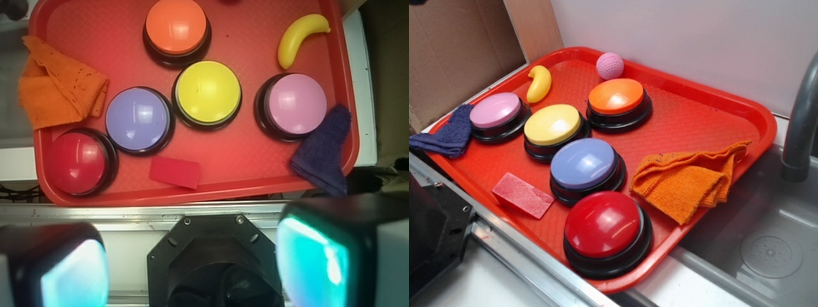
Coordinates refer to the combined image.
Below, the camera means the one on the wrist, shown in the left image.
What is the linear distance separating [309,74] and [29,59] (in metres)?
0.366

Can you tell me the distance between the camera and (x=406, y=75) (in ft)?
0.899

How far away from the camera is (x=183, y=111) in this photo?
276 millimetres

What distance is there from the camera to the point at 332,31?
30.6 centimetres

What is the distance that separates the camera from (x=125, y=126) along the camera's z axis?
0.267 metres

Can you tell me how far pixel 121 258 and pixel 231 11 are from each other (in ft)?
1.143

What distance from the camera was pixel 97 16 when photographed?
0.981 ft

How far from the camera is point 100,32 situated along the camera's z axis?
11.76 inches

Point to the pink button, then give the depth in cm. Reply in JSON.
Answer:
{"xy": [296, 104], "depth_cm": 27.4}

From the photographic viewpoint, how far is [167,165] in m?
0.289

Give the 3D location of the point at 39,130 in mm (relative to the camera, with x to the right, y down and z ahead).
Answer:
(-205, -29, 278)

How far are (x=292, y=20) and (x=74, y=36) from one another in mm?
294

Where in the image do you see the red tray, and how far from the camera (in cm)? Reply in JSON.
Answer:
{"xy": [263, 175], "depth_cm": 30.5}

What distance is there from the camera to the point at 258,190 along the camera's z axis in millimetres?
295

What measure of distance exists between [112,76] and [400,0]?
37.9cm

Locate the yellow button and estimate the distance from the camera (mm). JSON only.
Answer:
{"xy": [207, 92], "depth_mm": 270}

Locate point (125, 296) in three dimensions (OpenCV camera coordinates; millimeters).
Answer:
(-98, 178, 282)
